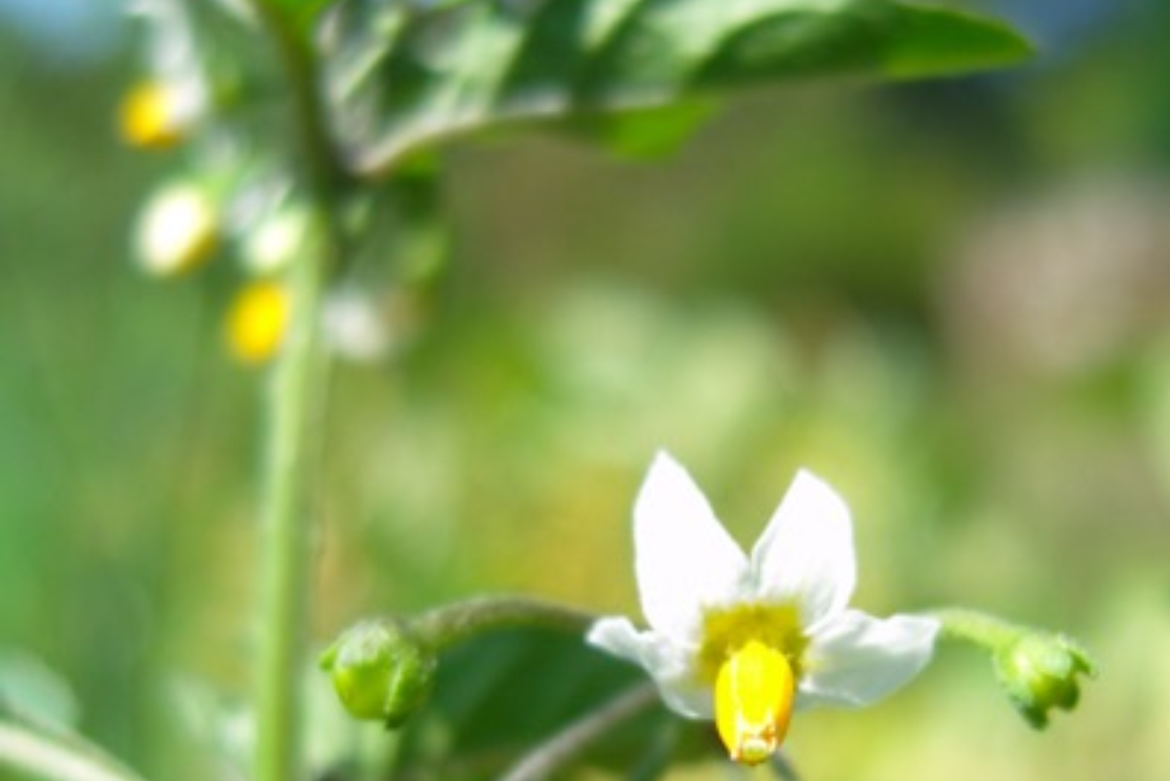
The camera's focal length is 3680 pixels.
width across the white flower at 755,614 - 1cm
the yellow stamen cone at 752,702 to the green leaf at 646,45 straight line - 3cm
